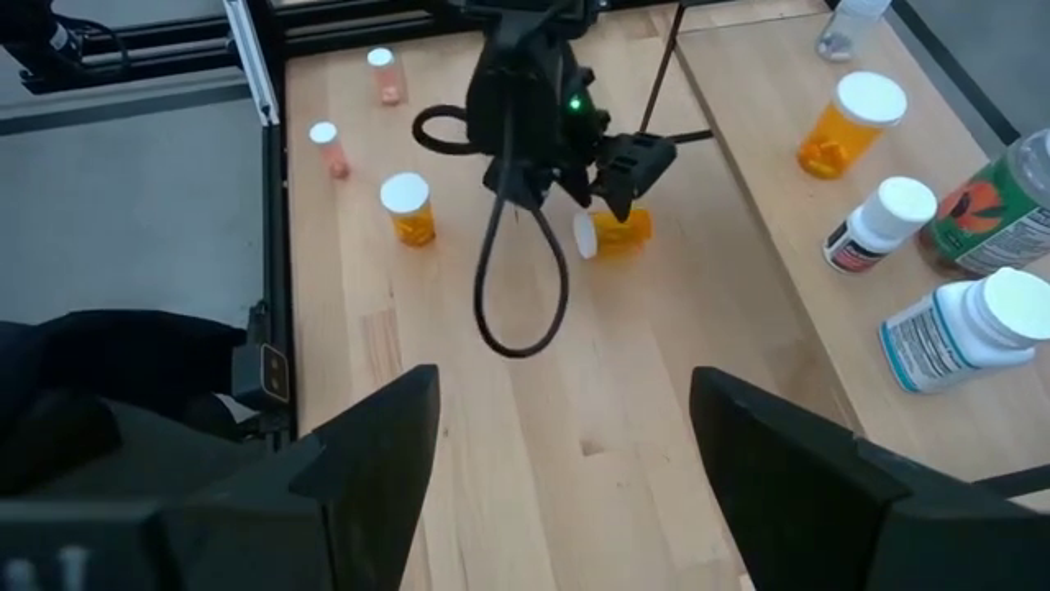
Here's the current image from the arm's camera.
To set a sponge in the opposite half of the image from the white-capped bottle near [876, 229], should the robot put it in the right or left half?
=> left
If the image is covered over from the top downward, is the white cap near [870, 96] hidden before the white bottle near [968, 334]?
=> yes
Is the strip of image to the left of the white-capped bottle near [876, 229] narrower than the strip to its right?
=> no
